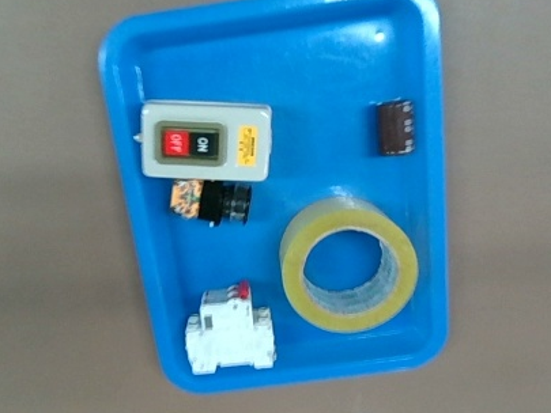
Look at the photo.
[request] How far into the scene is the surface at (529, 120), counting from the camera in cm? Leave out the unit.
[reply] 47.1
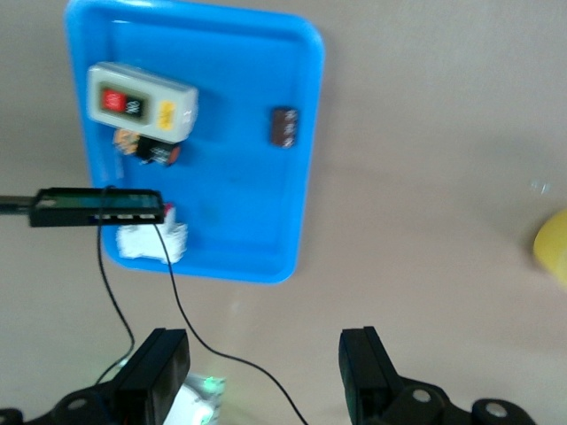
[request] How far into the scene is the surface at (94, 131), counting from the camera in cm? Leave out the unit.
[reply] 39.0
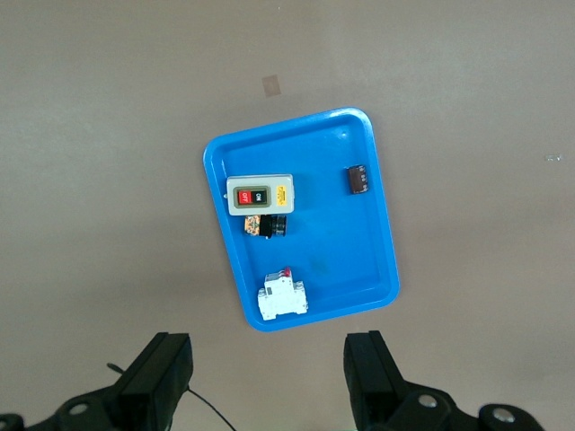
[request] How far into the scene is the surface at (146, 145), counting from the camera in cm? Leave out the unit.
[reply] 55.5
